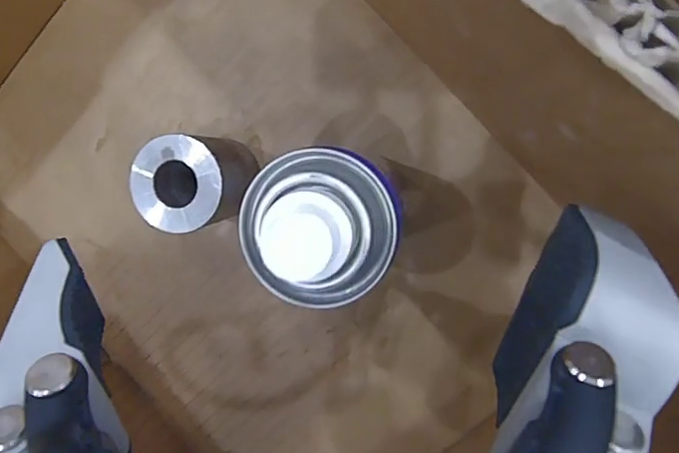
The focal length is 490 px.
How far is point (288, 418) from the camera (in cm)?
23.7
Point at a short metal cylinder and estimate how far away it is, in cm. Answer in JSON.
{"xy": [187, 182], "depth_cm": 19.3}
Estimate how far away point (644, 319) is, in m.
0.076
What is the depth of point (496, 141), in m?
0.207
